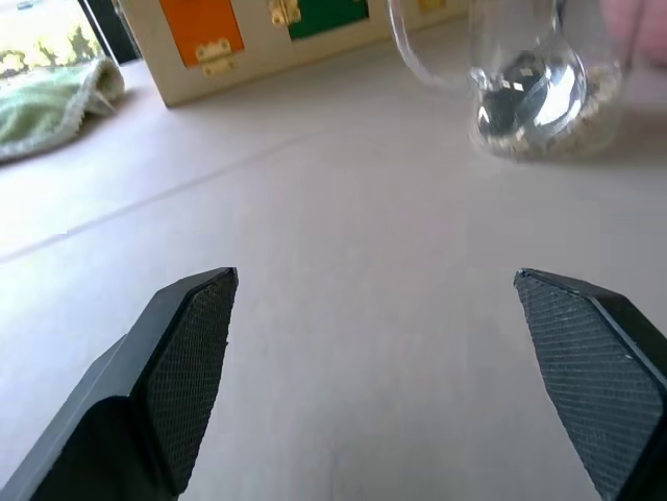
(1) Report the depth value at the spot at <165, 371>.
Solution: 65 millimeters.
(2) I need to know if the spot at <336, 335> is closer than 95 millimeters to the camera. Answer yes or no.
Solution: No.
(3) Distance between the spot at <159, 218> and the spot at <266, 37> please
Solution: 201 millimeters.
(4) What distance is the spot at <247, 242> from the camera at?
Solution: 180 millimeters.
